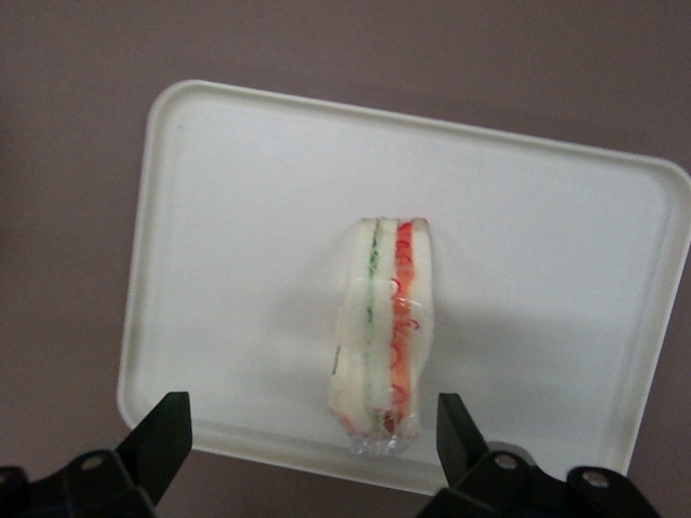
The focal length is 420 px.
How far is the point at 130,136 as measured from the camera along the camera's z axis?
303mm

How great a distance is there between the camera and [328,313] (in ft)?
1.013

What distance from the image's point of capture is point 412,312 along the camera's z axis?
0.245 meters

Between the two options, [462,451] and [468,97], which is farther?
[468,97]

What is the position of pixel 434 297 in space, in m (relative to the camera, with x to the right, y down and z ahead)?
(0.062, 0.024, 0.302)

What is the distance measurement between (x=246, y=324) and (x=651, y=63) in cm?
33.4

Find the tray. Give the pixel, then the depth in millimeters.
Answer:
(238, 216), 305 millimeters

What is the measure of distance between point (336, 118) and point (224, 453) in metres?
0.266

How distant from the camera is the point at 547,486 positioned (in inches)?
3.99

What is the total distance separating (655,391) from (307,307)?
0.854 ft

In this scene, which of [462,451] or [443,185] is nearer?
[462,451]

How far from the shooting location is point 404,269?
257mm

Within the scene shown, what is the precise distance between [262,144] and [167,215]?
88 millimetres

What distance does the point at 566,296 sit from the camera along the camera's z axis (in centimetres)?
29.8

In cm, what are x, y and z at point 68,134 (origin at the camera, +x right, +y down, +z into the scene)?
(-20.5, -9.6, 30.5)

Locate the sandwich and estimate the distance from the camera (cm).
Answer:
(383, 325), 24.3 cm

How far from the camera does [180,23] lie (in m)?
0.293

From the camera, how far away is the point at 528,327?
0.302 meters
